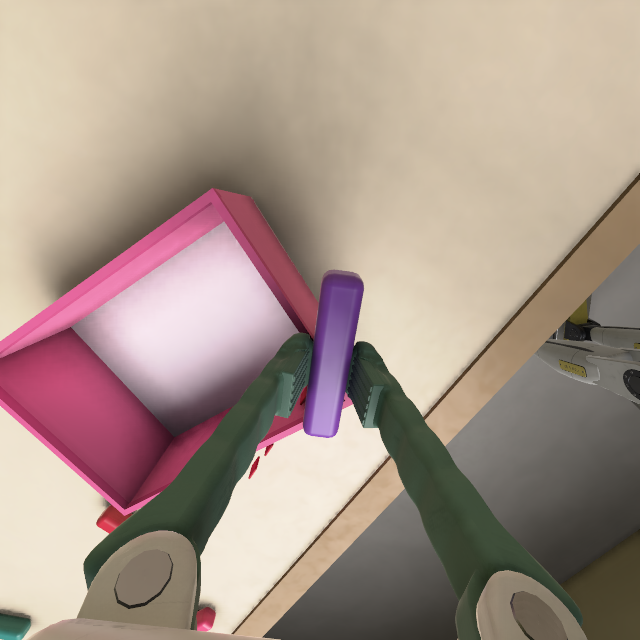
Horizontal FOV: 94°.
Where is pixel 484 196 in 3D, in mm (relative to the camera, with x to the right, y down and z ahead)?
(135, -101, 241)

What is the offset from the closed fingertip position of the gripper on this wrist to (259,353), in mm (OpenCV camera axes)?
(-65, 8, 114)

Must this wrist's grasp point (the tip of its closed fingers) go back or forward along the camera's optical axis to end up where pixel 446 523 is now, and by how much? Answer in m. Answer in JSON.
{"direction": "back", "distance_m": 0.090}

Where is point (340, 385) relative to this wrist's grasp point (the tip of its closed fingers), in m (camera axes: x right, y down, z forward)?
(0.006, 0.011, -0.012)

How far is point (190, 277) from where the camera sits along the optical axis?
26.5 centimetres

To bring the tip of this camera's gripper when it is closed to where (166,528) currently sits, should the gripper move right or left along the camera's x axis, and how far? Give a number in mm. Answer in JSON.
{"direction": "left", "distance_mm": 40}

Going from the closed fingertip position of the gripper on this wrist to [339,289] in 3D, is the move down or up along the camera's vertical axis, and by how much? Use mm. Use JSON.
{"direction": "up", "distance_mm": 40}

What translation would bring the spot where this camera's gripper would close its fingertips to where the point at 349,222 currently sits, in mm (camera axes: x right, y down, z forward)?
(20, -108, 75)

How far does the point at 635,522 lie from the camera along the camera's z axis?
4.697ft

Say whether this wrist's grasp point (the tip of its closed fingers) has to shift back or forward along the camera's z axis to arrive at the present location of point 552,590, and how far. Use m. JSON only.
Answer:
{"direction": "back", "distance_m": 0.109}

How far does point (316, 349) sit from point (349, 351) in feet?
0.06

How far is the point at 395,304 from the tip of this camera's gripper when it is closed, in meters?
0.12

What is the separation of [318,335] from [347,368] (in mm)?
25

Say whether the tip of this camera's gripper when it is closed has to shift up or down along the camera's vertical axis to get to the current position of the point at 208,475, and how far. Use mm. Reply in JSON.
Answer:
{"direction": "down", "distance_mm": 17}

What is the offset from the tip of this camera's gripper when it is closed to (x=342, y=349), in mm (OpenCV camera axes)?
(7, -10, -20)

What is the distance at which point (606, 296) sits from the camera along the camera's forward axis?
1058 millimetres

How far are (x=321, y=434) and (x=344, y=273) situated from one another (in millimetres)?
95

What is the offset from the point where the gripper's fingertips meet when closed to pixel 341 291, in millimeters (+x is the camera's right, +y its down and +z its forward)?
(5, -39, -30)

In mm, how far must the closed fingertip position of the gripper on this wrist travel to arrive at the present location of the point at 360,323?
113

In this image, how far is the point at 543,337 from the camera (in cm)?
27.7
